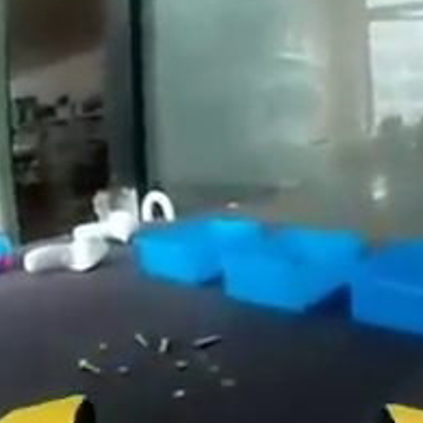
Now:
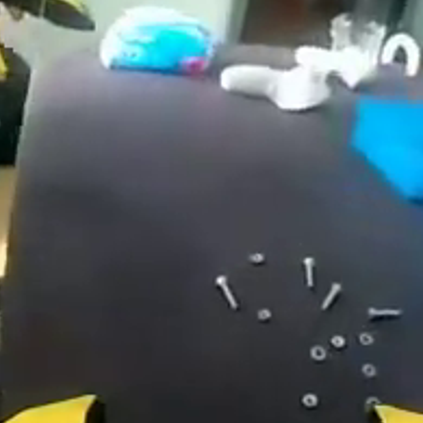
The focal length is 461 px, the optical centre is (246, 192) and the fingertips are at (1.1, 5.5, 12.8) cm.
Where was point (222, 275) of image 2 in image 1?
[83, 359]
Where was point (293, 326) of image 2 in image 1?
[146, 367]
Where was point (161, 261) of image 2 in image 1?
[37, 367]
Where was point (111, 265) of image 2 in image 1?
[3, 379]
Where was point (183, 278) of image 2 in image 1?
[54, 377]
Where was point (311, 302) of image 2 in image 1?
[151, 352]
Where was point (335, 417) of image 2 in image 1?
[211, 403]
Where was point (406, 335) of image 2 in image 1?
[232, 347]
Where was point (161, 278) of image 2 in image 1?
[39, 380]
